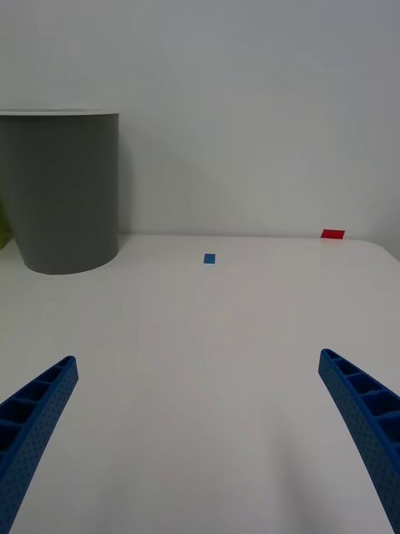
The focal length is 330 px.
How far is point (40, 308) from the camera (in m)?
0.43
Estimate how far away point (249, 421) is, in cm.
28.2
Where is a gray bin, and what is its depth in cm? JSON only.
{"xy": [67, 191], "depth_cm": 44.9}
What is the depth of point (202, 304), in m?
0.44
